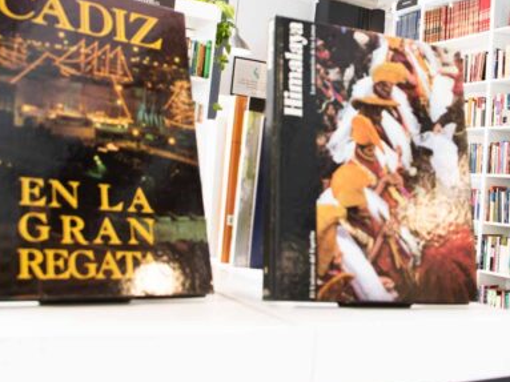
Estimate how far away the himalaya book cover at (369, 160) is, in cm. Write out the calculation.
Opposite edges: (369, 31), (369, 304)
Actual size ≈ 30.8 cm
Apparent size = 304 - 31 = 273 px
Focal length ≈ 650 px
Distance from the camera = focal length × actual size / apparent size = 650 × 30.8 / 273 = 73.3 cm
